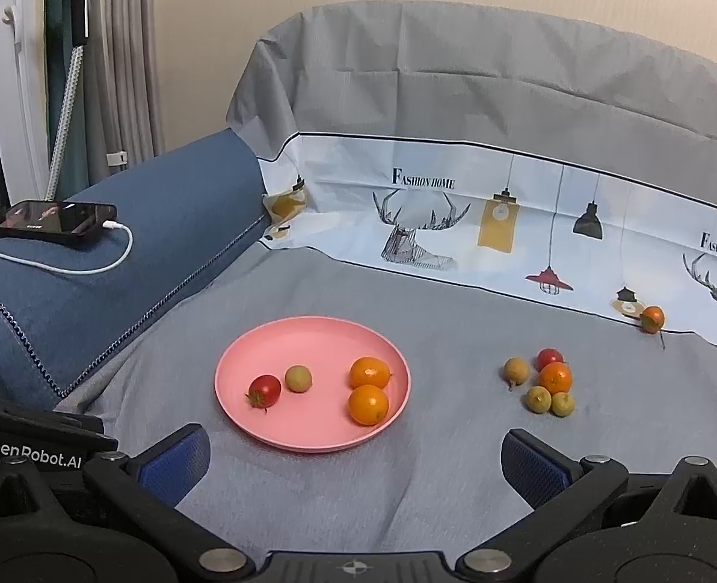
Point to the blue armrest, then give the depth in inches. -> (90, 288), 15.7in
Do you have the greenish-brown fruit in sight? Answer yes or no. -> yes
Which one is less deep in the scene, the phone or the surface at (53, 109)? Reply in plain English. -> Should be the phone.
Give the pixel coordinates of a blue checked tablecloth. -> No blue checked tablecloth in view, so I can't say.
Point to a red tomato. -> (264, 389)
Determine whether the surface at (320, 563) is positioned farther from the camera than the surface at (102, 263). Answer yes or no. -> no
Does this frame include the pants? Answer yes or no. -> no
